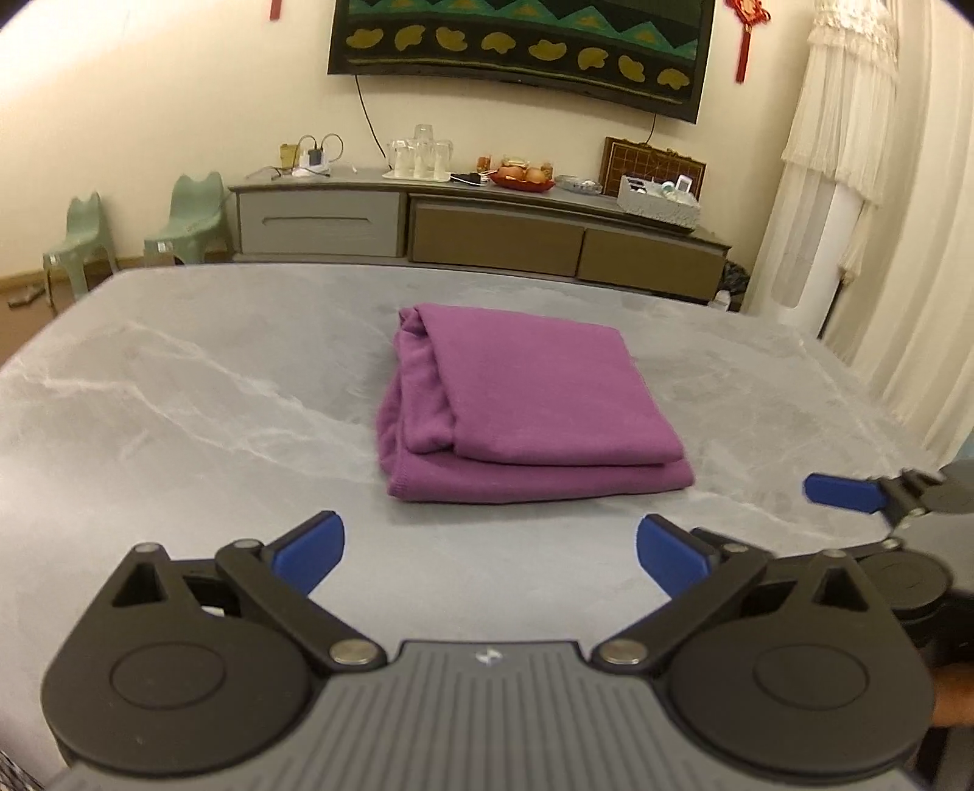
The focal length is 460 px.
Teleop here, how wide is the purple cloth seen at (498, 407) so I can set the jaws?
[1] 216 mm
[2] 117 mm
[1] 216 mm
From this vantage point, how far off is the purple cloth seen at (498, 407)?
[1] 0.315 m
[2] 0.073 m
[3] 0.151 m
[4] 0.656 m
[1] 0.315 m
